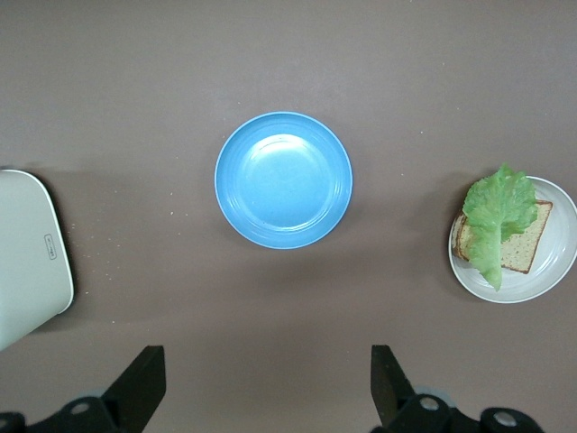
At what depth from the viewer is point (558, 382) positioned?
0.589 meters

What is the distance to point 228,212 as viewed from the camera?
0.517 metres

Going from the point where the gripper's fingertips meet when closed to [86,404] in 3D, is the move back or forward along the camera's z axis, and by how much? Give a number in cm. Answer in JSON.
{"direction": "back", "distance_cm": 6.0}

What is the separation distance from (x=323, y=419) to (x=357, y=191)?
15.89 inches

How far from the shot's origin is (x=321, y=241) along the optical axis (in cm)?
54.4

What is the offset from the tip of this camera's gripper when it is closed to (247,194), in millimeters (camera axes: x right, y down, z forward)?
(-55, -101, 359)

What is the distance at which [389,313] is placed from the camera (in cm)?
56.7

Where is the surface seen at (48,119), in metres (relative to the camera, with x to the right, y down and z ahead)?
(-0.359, -0.149, 0.510)

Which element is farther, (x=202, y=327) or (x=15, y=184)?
(x=202, y=327)

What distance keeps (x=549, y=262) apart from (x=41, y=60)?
80.9 cm

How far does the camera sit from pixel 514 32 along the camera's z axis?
1.580 ft

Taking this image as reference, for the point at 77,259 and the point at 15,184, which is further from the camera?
the point at 77,259

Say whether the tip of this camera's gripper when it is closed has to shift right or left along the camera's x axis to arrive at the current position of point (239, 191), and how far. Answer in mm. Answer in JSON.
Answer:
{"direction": "left", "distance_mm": 67}

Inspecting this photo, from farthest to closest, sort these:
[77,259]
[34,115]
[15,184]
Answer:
[77,259], [34,115], [15,184]

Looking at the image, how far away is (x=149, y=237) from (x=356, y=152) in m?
0.345

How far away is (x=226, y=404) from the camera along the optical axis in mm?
604

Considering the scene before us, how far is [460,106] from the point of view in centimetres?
50.2

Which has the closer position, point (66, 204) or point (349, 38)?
point (349, 38)

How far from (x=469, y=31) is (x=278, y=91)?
10.97 inches

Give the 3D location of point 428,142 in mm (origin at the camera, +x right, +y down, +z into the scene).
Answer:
(202, -114, 513)

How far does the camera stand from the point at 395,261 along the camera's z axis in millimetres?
549

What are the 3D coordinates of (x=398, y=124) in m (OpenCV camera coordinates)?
(0.155, -0.139, 0.508)

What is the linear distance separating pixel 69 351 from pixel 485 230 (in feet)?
2.232

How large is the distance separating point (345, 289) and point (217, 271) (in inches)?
8.12

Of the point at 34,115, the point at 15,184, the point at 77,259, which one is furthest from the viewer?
the point at 77,259

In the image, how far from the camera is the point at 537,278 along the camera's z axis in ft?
1.759

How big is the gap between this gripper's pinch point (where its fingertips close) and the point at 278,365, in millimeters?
462
